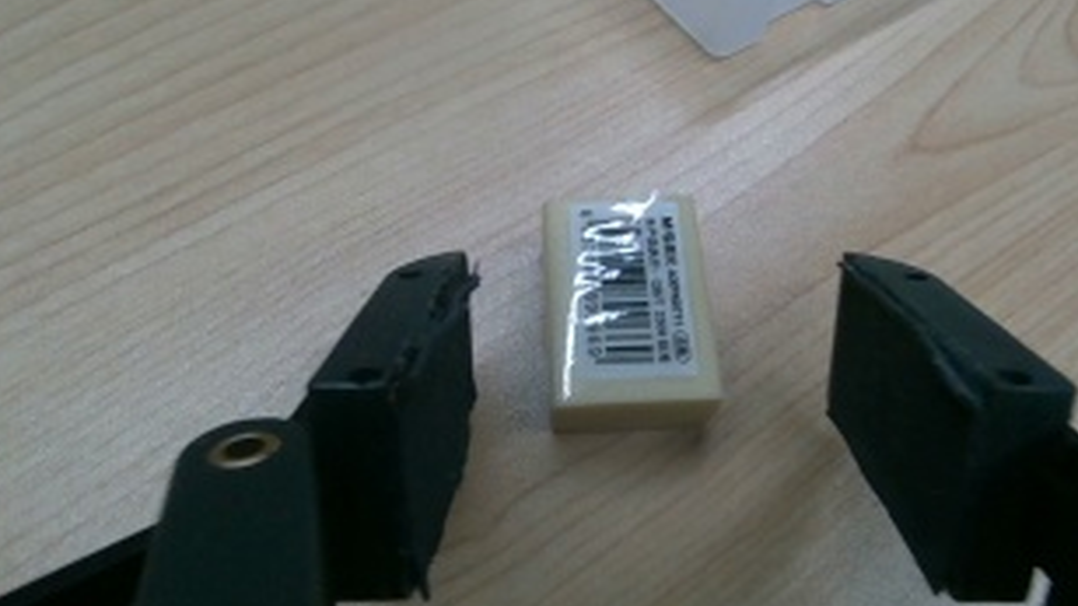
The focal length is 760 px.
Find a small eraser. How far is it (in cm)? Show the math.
Location: (635, 366)
Endpoints: (626, 201), (636, 429)
Size in the image = √((636 - 626)² + (429 - 201)²) = 228 px
Physical size ≈ 3.3 cm
Depth = focal length × physical size / size in the image = 760 × 3.3 / 228 = 11.0 cm
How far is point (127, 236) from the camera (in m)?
0.12
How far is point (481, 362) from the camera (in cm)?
11.4
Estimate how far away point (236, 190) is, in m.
0.12
